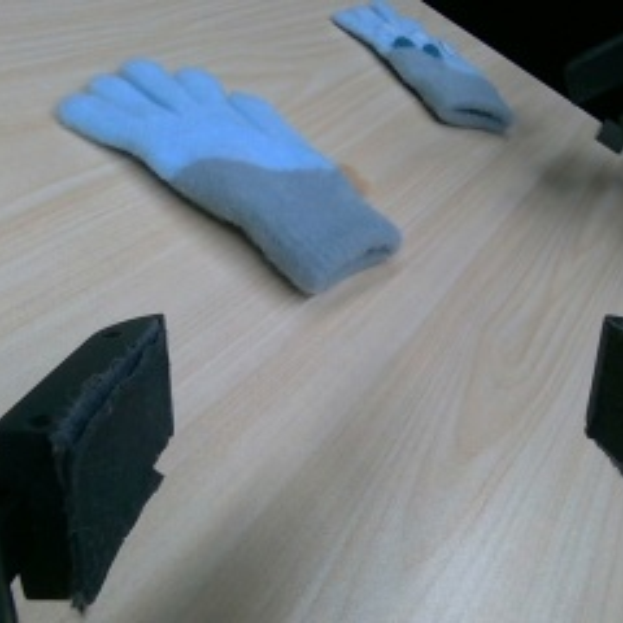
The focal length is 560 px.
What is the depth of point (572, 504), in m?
0.178
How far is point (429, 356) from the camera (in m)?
0.198
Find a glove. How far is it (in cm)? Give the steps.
Pixel: (208, 136)
Edges: (111, 75), (377, 261)
Apparent span = √((377 − 111)² + (261 − 75)²) = 325 px
Real span ≈ 13.1 cm
Depth = focal length × real span ÷ apparent span = 560 × 13.1 ÷ 325 = 22.6 cm
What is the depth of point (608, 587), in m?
0.163
